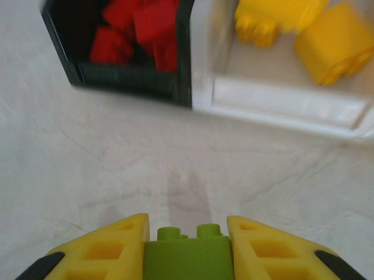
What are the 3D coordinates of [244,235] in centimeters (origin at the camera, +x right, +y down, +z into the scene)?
(1.9, 3.0, 7.1)

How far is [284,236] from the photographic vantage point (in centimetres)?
7.0

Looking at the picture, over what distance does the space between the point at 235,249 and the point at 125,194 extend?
0.527 feet

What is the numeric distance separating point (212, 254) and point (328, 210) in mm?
128

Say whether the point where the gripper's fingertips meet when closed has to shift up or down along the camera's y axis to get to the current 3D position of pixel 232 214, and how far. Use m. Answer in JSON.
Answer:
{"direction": "down", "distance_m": 0.024}

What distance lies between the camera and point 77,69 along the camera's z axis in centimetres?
19.8

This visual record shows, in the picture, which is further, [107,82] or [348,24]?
[107,82]

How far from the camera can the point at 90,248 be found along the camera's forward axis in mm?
65

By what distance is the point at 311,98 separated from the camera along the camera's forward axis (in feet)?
0.457

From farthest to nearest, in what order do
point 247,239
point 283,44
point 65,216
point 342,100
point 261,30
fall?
1. point 65,216
2. point 283,44
3. point 261,30
4. point 342,100
5. point 247,239

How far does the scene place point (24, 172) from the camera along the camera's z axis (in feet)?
0.815

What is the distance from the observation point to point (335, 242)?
15.9cm

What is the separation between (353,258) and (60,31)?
0.272 metres

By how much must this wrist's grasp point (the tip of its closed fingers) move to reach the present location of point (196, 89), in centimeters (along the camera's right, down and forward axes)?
(0.7, -7.1, 6.8)

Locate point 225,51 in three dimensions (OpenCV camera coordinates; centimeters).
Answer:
(3.4, -7.4, 18.9)

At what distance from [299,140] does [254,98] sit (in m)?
0.057

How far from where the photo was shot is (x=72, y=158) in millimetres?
234

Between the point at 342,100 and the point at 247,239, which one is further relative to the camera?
the point at 342,100

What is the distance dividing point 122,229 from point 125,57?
18.1cm

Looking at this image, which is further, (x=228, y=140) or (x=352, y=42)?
(x=228, y=140)

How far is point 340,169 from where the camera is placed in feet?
0.545

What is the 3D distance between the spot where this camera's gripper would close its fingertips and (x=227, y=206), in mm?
98

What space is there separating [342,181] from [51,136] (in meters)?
0.273

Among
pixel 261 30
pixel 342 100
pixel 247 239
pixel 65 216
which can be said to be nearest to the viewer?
pixel 247 239

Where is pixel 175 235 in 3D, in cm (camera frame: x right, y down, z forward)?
(-0.3, 3.7, 9.0)

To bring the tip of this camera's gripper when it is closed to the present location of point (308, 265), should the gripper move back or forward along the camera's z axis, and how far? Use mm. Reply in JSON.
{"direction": "back", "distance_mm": 37}

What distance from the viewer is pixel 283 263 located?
2.25 inches
